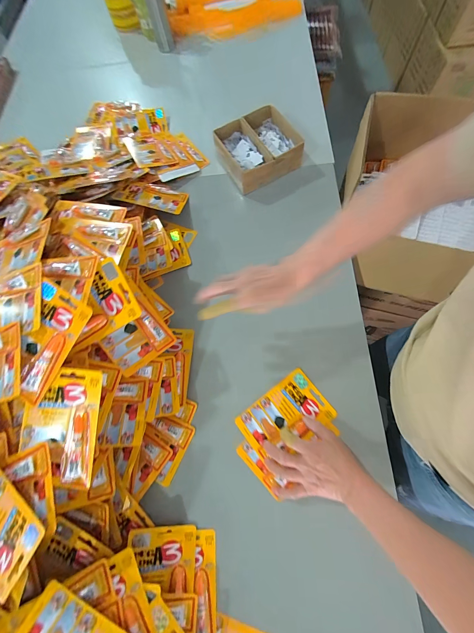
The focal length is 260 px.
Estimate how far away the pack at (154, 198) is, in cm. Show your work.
Edges: (118, 188), (186, 204)
Physical size ≈ 17.6 cm
Size in pixels = √((186 - 118)² + (204 - 188)²) = 70 px
Distance = focal length · physical size / size in pixels = 260 · 17.6 / 70 = 65.4 cm
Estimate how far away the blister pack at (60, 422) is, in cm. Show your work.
Edges: (72, 367), (56, 485)
Physical size ≈ 16.9 cm
Size in pixels = √((72 - 56)² + (485 - 367)²) = 119 px
Distance = focal length · physical size / size in pixels = 260 · 16.9 / 119 = 36.9 cm
